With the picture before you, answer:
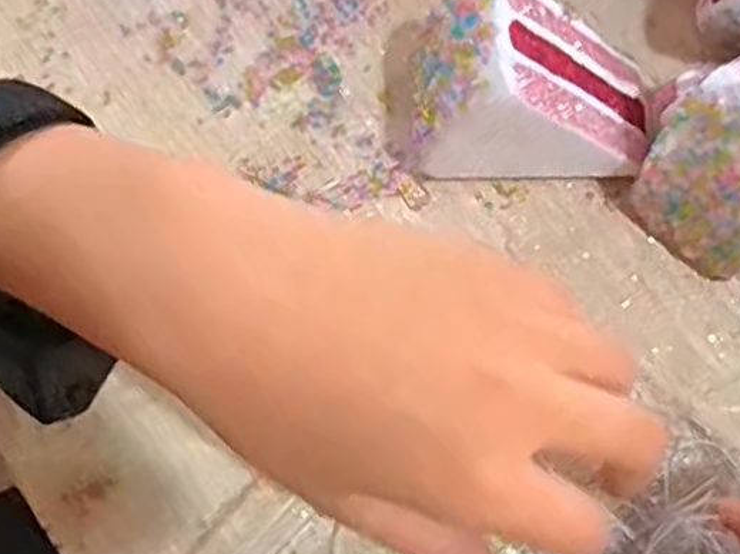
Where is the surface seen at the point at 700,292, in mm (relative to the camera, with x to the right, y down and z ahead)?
(120, 6, 301)

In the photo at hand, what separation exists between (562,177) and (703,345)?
7.9 centimetres

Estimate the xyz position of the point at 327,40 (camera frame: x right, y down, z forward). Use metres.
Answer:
(-0.016, -0.092, 0.334)

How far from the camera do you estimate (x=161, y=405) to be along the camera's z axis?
0.295 metres

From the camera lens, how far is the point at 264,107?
326mm

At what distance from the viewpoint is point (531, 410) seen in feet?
0.664

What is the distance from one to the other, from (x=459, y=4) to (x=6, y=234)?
0.154 meters

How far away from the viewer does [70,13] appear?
34.0cm

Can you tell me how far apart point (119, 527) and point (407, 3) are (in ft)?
0.715

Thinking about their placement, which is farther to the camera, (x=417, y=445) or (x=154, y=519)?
(x=154, y=519)

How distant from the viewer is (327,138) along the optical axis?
32.2 cm

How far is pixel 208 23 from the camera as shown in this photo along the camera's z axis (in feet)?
1.105

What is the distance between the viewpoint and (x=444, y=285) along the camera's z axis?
206 millimetres

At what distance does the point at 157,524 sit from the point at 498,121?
0.170m

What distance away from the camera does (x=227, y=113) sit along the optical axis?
32.7 centimetres

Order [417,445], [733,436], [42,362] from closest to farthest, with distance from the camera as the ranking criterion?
[417,445], [42,362], [733,436]

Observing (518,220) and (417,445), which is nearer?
(417,445)

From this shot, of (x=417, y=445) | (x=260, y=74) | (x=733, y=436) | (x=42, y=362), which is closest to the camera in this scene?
(x=417, y=445)

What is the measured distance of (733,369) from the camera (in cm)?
29.2

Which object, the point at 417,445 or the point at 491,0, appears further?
the point at 491,0

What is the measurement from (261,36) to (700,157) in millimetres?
172

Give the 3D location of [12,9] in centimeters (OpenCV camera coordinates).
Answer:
(-13.8, -10.4, 34.1)

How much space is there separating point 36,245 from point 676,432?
0.207 m
